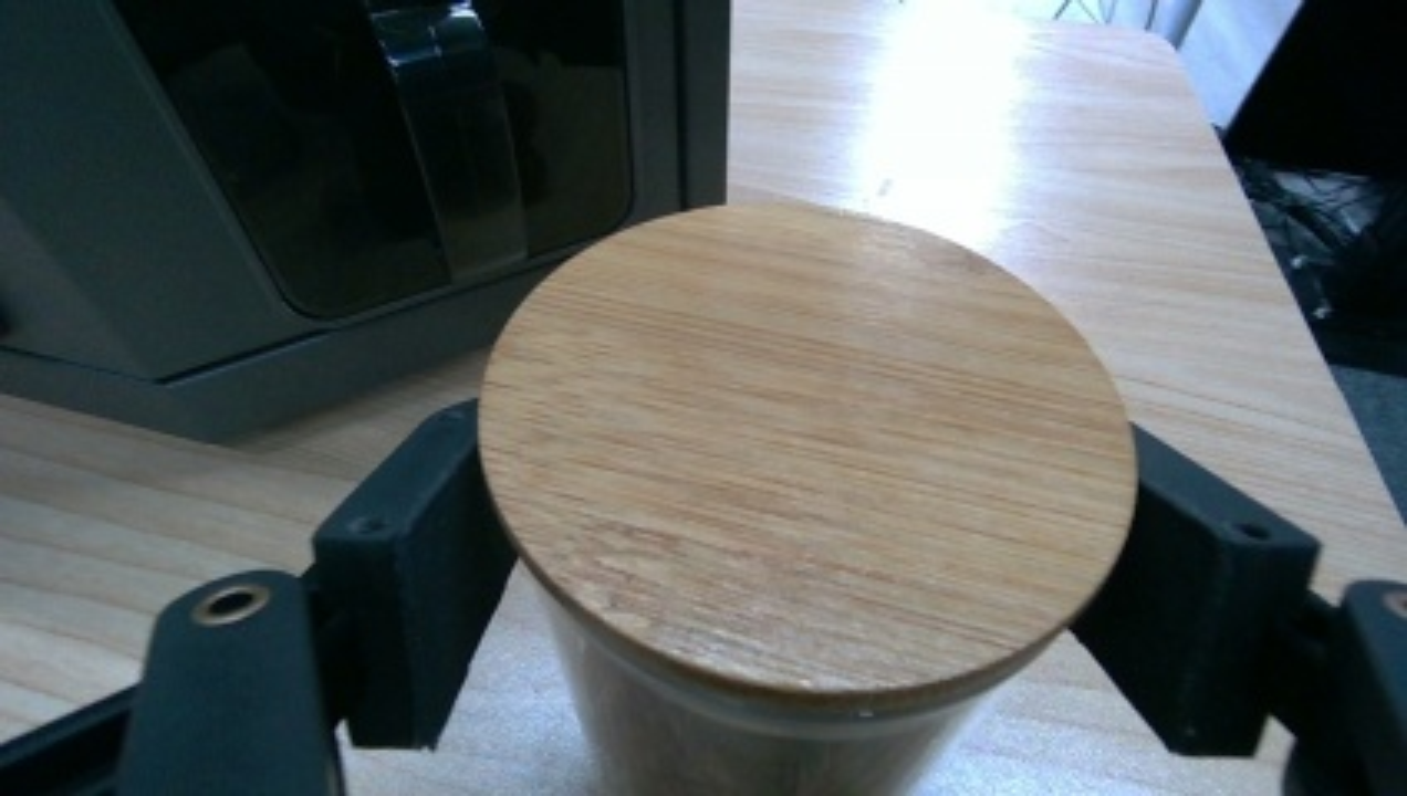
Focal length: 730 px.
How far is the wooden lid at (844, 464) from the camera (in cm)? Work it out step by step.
Physical span ≈ 6.2 cm
Edges: (482, 392), (1127, 521)
Span in pixels = √((1127 − 482)² + (521 − 392)²) = 658 px
Depth = focal length × physical span ÷ span in pixels = 730 × 6.2 ÷ 658 = 6.9 cm
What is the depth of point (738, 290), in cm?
8.5
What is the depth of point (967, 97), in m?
0.311
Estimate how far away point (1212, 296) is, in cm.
21.9
